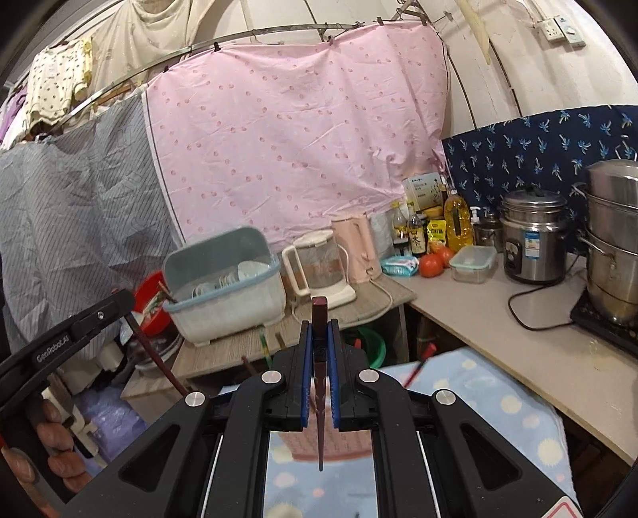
### How long would a straight line from point (350, 387) to point (267, 234) be? I need it in cm.
91.3 centimeters

### Could you estimate how far point (350, 387) is from the camera? I need it in cm.
7.6 centimeters

### How far off is point (147, 232) from whoever took this picture? I need it in cm.
81.4 centimeters

### Measure point (528, 196) to point (349, 371), straight line. I need it in cm.
76.4 centimeters

### Point (267, 234) — depth? I need it in cm.
94.5 centimeters

### Looking at this photo, what's the depth of point (528, 196)? I need it in cm.
50.4 centimeters

